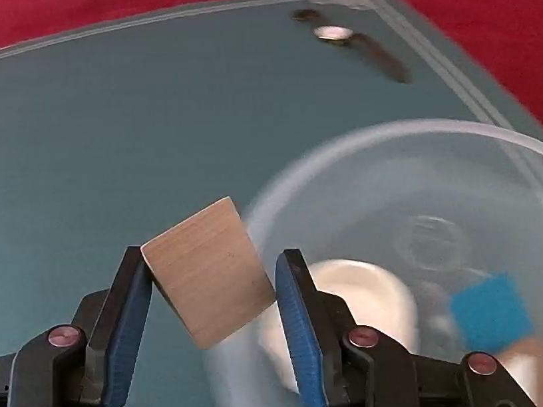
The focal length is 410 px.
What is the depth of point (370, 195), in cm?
21.8
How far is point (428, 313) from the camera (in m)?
0.16
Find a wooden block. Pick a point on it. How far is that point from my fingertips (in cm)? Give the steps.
Where the fingertips would meet: at (214, 266), depth ≈ 12.9 cm
Wooden block: at (207, 269), depth ≈ 11.5 cm
Forward = object depth - fingertip depth = 11.5 - 12.9 = -1.4 cm
Right of the fingertips ≈ -0.2 cm
Down from the fingertips ≈ -0.3 cm
Straight-line distance = √(forward² + right² + down²) = √((-1.4)² + (-0.2)² + (-0.3)²) = 1.4 cm
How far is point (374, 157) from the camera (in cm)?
21.9
